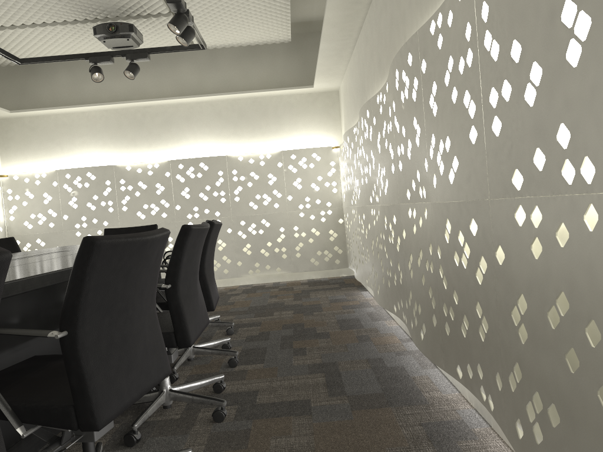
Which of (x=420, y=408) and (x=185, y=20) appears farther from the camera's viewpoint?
(x=185, y=20)

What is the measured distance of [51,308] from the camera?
79.7 inches

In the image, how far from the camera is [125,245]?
127 cm

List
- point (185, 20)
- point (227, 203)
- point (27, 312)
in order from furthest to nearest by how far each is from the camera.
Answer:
point (227, 203)
point (185, 20)
point (27, 312)

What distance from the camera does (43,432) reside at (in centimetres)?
132

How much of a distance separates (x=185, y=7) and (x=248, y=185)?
2592 millimetres

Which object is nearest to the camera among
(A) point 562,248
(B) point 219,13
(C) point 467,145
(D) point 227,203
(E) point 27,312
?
(A) point 562,248

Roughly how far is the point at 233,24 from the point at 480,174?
3.85 metres

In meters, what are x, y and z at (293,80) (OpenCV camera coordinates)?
(-0.09, -1.57, 5.65)

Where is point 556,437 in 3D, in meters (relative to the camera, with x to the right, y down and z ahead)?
(0.54, 0.45, 1.10)

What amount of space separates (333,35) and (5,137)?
153 inches

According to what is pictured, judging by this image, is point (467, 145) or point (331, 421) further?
point (331, 421)

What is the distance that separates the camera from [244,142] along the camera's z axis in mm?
5665

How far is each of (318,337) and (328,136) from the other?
3040mm

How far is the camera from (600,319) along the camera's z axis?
927mm

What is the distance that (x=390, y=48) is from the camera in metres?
2.81

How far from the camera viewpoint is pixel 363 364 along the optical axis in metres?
2.52

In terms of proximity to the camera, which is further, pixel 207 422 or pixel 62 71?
pixel 62 71

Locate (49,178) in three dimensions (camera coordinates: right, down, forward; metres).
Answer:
(-2.67, -0.51, 5.52)

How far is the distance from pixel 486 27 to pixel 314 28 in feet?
14.9

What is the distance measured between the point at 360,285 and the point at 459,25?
12.0ft

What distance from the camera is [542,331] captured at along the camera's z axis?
1153 mm

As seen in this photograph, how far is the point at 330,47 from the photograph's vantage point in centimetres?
412
